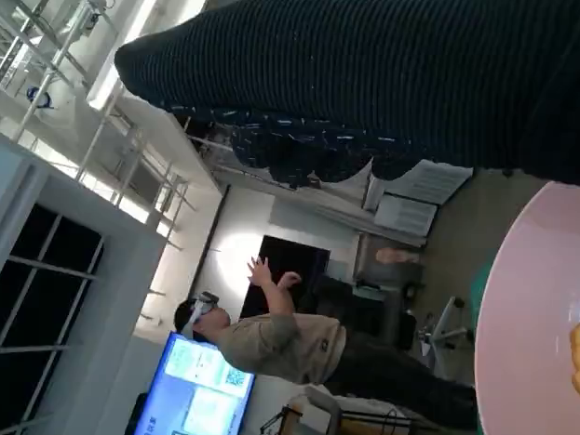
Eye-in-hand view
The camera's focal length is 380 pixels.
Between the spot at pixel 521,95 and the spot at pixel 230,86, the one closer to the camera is the spot at pixel 521,95.
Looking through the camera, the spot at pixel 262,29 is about 8 centimetres away.
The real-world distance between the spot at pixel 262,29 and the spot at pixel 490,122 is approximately 5 centimetres.
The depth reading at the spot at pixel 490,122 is 6 centimetres.
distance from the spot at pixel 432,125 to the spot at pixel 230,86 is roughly 4 centimetres
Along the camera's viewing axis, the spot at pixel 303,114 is 8 centimetres out.
